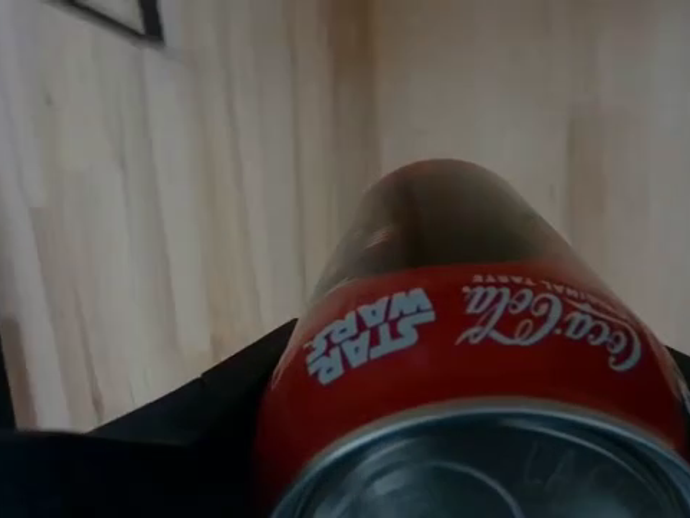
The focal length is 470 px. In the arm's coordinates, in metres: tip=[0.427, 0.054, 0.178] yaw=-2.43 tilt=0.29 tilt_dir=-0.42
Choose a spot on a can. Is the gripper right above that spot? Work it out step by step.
Can: pixel (477, 396)
Where the gripper would land: (451, 344)
Offset right in the picture ≈ 0.005 m
Offset up in the picture ≈ 0.007 m, ignoring height (the point only appears below the landing spot because of the viewpoint)
Picture right, in the arm's axes = (cos(yaw), sin(yaw)) = (cos(-2.43), sin(-2.43)) = (-0.757, -0.653)
Picture up, in the arm's axes = (-sin(yaw), cos(yaw)) = (0.653, -0.757)
Move = offset right × picture right + offset up × picture up = 0.005 × (-0.757, -0.653) + 0.007 × (0.653, -0.757) = (0.001, -0.009) m
New position = tip + move = (0.427, 0.054) + (0.001, -0.009) = (0.428, 0.045) m
Length of the move = √(0.001² + (-0.009)²) = 0.009 m
Lined up (within 0.02 m)? 0.009 < 0.02, so yes
